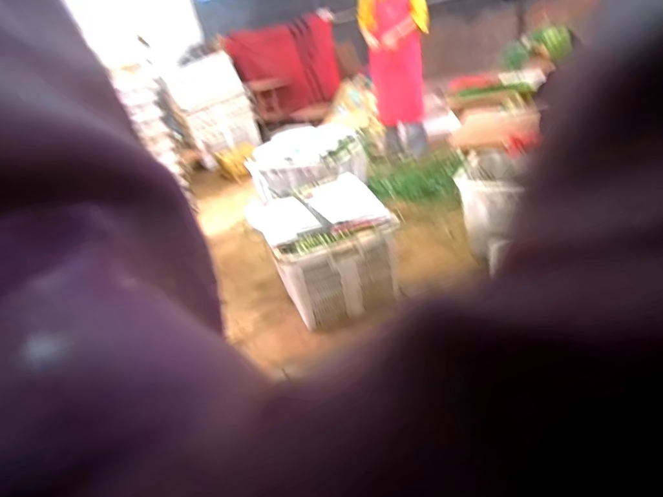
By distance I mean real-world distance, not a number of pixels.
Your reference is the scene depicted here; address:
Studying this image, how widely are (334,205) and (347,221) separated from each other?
204 millimetres

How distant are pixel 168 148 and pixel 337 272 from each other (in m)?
1.17

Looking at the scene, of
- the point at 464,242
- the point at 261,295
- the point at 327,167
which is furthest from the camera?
the point at 327,167

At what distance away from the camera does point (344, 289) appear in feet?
5.46

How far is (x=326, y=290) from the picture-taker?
1.64 m

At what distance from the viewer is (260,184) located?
2709 mm

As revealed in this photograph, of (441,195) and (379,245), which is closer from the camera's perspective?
(379,245)

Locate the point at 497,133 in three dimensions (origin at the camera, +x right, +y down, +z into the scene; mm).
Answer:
(884, -610, 2398)

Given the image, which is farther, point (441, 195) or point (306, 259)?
point (441, 195)

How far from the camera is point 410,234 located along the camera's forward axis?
95.45 inches

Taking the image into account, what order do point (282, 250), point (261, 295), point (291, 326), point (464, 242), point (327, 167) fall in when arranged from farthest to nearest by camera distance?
point (327, 167), point (464, 242), point (261, 295), point (291, 326), point (282, 250)

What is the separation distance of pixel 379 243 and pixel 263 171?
1.33 metres

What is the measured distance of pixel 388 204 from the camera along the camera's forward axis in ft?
8.57

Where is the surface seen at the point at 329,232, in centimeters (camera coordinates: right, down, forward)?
(-0.8, -5.6, 159.8)

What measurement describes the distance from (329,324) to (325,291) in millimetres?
144

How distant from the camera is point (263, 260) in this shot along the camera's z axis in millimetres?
2355

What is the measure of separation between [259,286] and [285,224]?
43.3 cm

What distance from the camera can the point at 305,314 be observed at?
1677 mm

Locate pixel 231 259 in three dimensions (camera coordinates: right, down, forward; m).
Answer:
(-0.501, 0.054, 2.265)

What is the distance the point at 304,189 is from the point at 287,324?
2.032ft

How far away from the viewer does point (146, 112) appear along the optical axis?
2.22 m

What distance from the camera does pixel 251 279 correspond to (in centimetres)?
228.7

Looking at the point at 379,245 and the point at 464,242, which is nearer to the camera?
the point at 379,245
